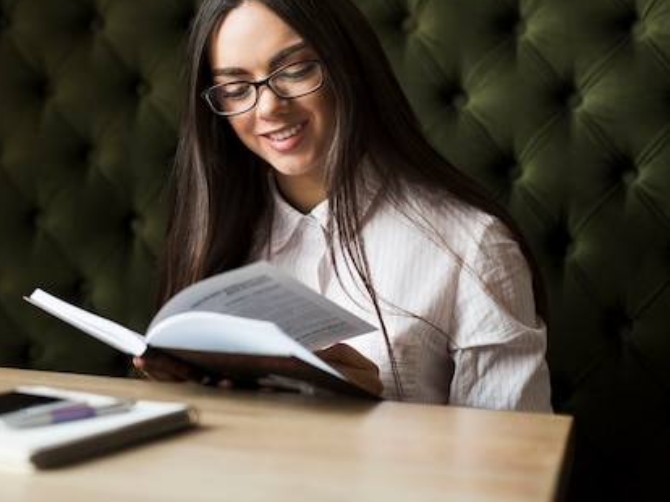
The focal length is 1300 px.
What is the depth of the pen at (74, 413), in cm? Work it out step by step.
Edges: (4, 427), (128, 403)
Real size parallel to the image plane ≈ 9.6 cm
Apparent size = sqrt((128 - 4)^2 + (427 - 403)^2) = 126 px
Distance from the camera = focal length * real size / apparent size = 1300 * 9.6 / 126 = 99.0 cm
